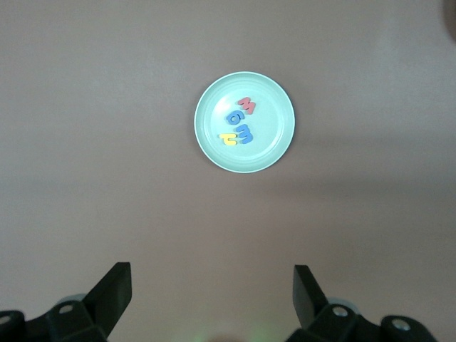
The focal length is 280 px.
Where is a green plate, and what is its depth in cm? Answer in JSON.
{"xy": [274, 145], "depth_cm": 57.0}
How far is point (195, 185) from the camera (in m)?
0.61
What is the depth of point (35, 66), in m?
0.57
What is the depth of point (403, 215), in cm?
60.2
